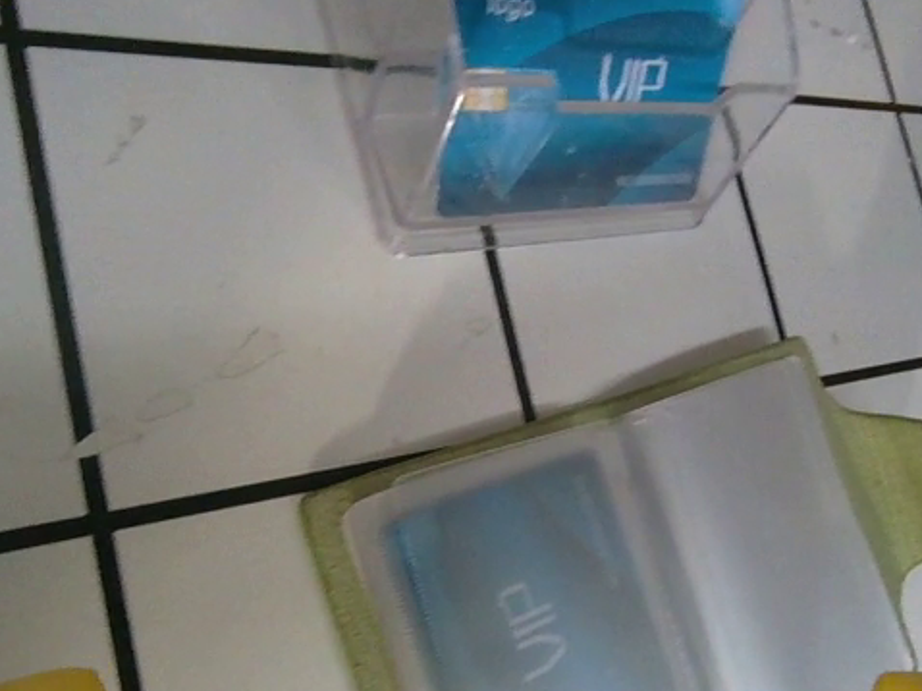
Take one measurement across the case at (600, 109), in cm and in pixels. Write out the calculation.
Actual span ≈ 11.1 cm
Edge pixels: (346, 109), (782, 109)
Span in the image = 782 − 346 = 436 px
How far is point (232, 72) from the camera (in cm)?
17.3
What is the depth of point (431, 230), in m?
0.18
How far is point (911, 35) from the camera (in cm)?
31.1
